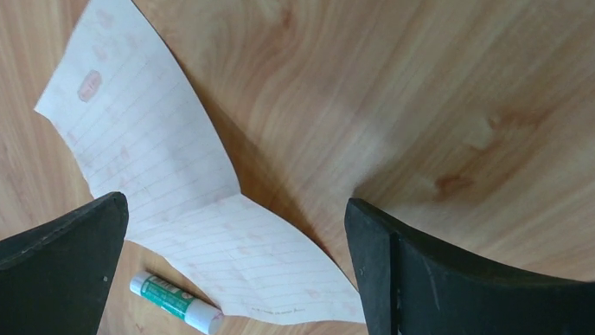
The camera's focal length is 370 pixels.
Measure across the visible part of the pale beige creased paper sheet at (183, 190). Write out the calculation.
Real size ≈ 20.5 cm
Opposite edges: (68, 42), (287, 324)
Size in pixels = √((287 - 68)² + (324 - 42)²) = 357 px
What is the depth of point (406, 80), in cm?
11.0
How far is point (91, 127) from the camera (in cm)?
22.0
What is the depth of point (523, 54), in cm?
9.1
